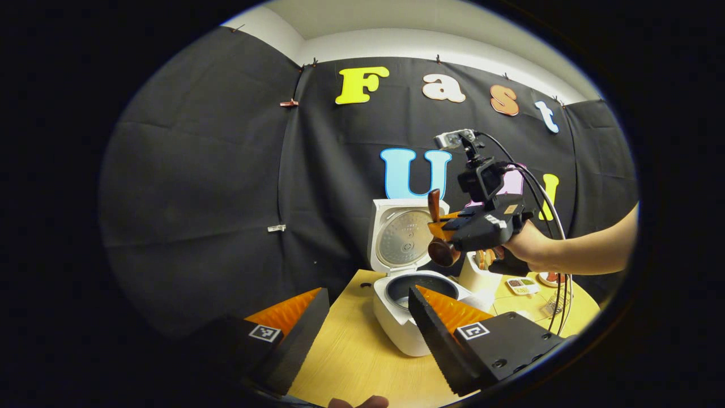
the spot at x=426, y=268 observed depth (inches)	31
the spot at x=387, y=72 observed depth (inches)	29
lens-to-rice cooker at x=403, y=238 distance (inches)	20
